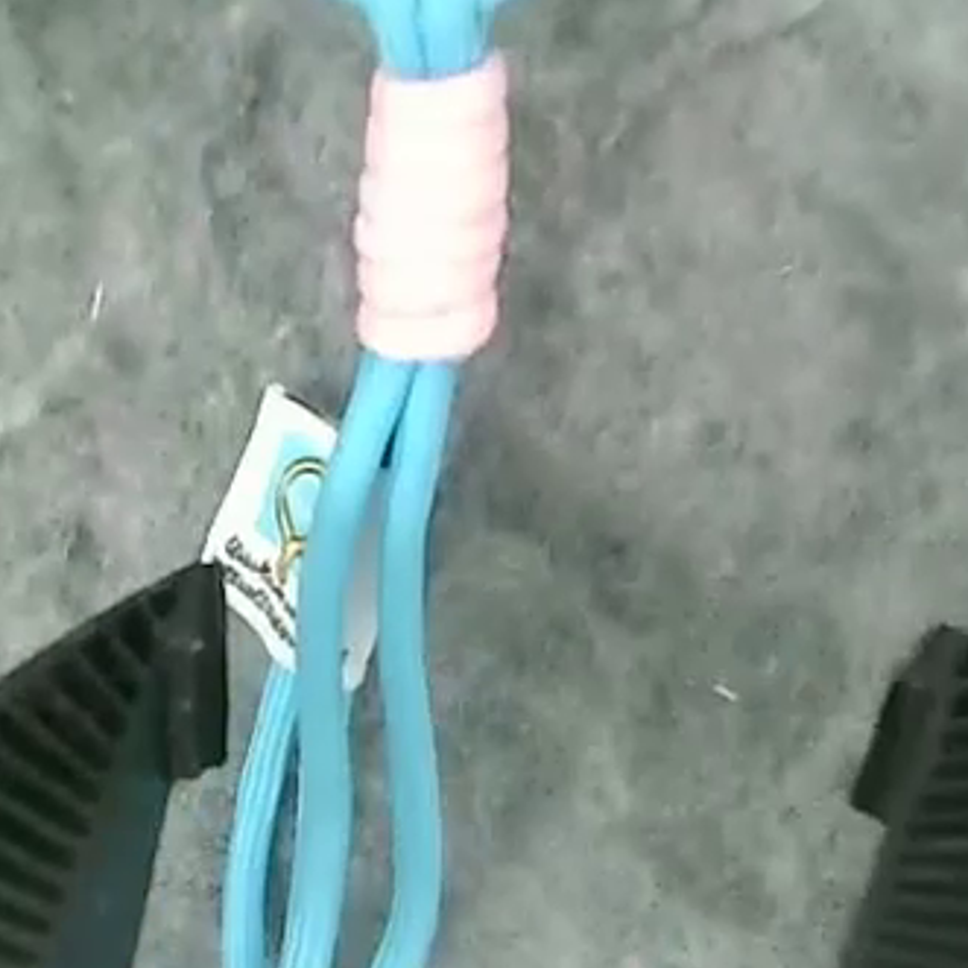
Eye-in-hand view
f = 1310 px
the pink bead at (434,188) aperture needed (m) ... 0.015
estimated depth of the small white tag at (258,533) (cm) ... 17.1
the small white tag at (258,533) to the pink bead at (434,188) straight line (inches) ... 2.3
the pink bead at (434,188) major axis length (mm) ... 29
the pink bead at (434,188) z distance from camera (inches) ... 5.2
